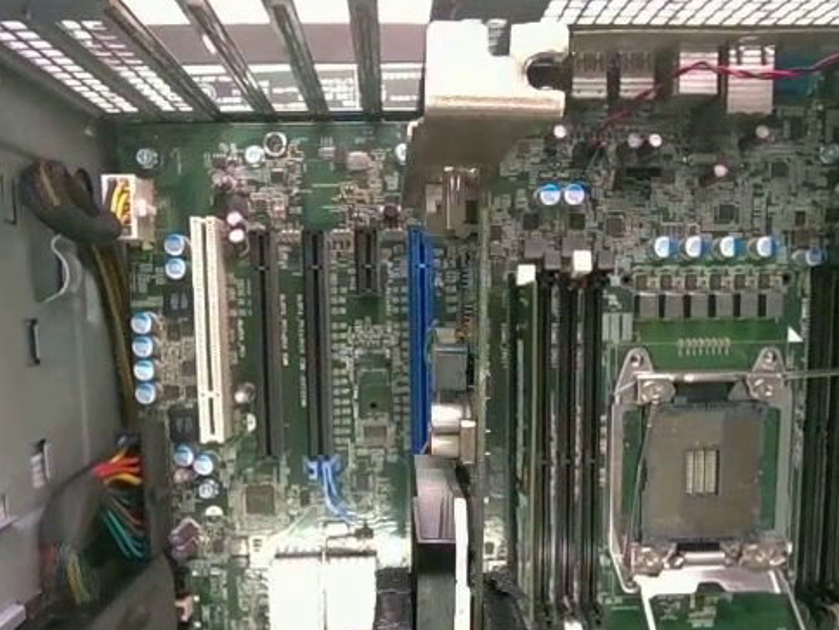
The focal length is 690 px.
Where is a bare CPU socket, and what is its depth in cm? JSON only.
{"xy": [699, 467], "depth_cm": 28.1}
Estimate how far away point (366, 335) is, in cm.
27.3
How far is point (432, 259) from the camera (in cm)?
26.6
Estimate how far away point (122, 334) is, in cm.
26.5
